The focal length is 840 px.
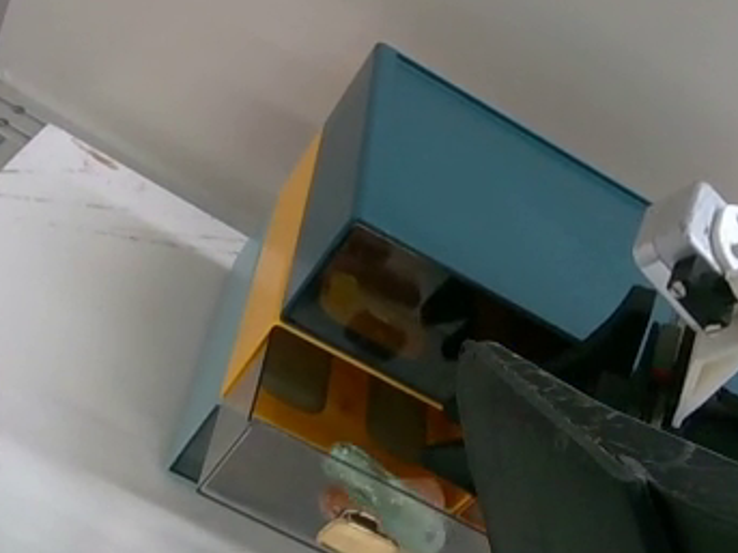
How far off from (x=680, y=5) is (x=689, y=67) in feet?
0.162

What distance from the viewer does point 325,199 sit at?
1.583 feet

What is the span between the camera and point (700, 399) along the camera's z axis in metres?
0.331

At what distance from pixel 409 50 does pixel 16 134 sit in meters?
0.342

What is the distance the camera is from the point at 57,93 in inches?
29.08

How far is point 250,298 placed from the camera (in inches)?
21.77

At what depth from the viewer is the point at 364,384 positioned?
0.559 metres

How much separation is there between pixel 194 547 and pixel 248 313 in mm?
147

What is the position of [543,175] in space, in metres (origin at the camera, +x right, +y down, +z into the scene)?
(0.113, -0.067, 0.576)

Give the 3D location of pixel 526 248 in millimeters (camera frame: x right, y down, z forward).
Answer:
(85, -16, 482)

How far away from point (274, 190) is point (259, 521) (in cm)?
32.8

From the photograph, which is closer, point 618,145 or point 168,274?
point 168,274

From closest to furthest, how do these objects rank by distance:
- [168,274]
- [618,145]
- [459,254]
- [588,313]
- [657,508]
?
[657,508] < [459,254] < [588,313] < [168,274] < [618,145]

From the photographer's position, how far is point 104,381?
549 millimetres

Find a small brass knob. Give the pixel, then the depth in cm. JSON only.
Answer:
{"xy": [356, 539], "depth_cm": 41.8}

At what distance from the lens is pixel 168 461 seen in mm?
522

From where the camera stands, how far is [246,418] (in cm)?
48.4

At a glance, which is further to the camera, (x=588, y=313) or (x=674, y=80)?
(x=674, y=80)
